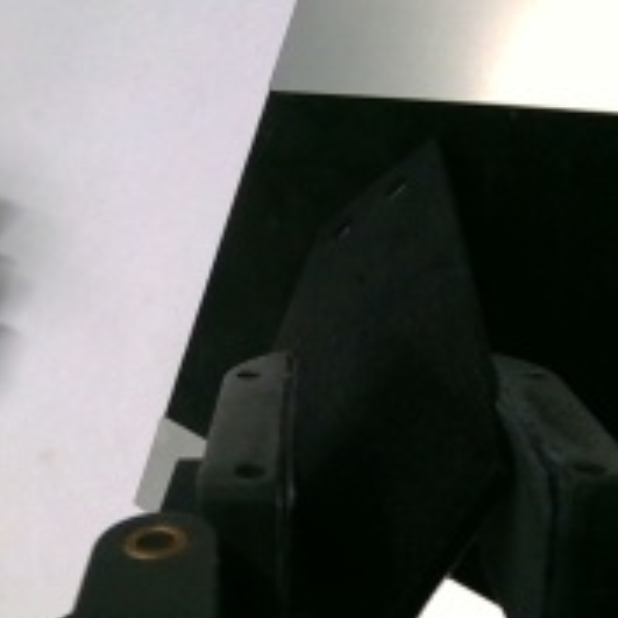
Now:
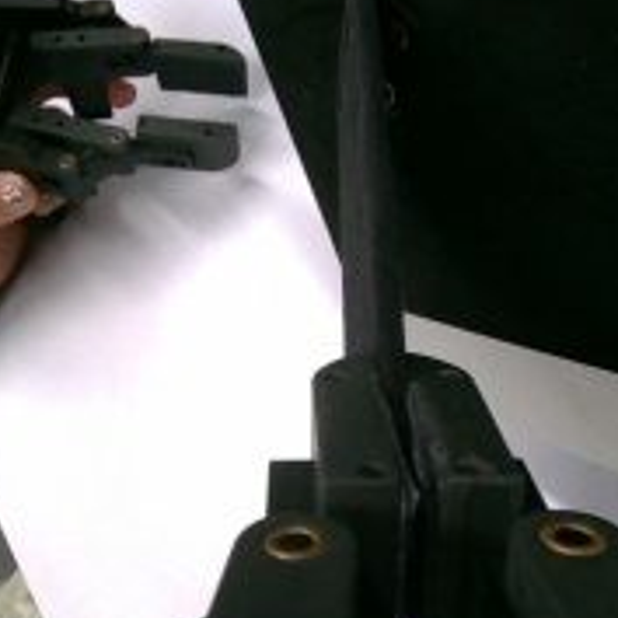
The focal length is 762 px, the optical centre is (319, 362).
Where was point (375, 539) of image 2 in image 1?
on the gripper
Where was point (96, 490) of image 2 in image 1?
out of view
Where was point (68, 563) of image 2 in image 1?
out of view
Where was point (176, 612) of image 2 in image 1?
out of view
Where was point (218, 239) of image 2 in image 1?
out of view
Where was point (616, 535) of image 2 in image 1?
on the gripper
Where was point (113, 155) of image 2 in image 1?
out of view
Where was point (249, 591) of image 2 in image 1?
on the gripper
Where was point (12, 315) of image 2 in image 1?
out of view
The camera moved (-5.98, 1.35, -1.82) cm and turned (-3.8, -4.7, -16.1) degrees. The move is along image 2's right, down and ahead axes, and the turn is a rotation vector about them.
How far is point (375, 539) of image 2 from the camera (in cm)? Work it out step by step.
Same point in image 1: it moves with the camera, so can't triangulate
Depth ≈ 7.7 cm
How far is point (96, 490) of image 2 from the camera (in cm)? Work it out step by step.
Same point in image 1: out of view, so can't triangulate
Depth ≈ 31.7 cm
